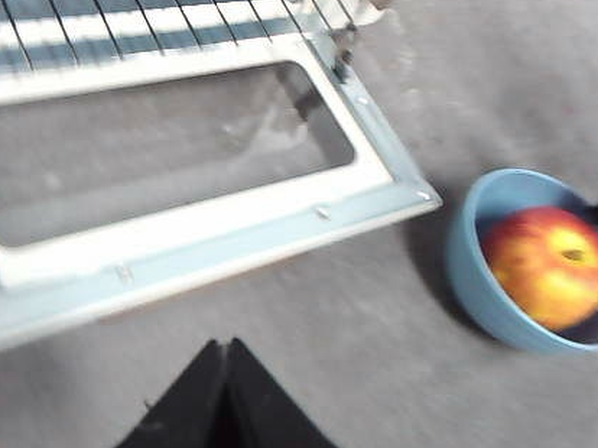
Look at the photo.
Is the bowl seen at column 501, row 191 less than 76 centimeters from where the fingers end?
Options: No | Yes
Yes
how far forward must the claw go to be level with the apple
Options: 36.0 centimeters | 24.5 centimeters
24.5 centimeters
Do I correct left or right to get aligned with the apple?
Options: left | right
right
